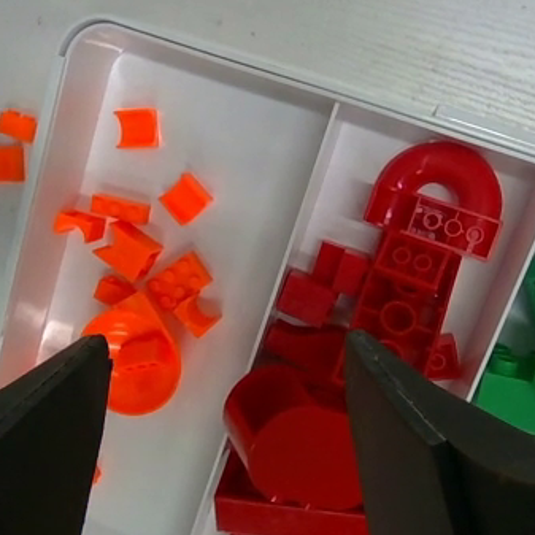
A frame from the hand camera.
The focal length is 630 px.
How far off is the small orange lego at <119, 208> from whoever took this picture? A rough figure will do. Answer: 266 mm
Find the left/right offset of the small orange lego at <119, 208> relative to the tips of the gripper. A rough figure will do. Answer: left 48 mm
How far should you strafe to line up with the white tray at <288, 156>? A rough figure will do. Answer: right 22 mm
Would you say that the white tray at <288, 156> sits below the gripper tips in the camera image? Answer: no
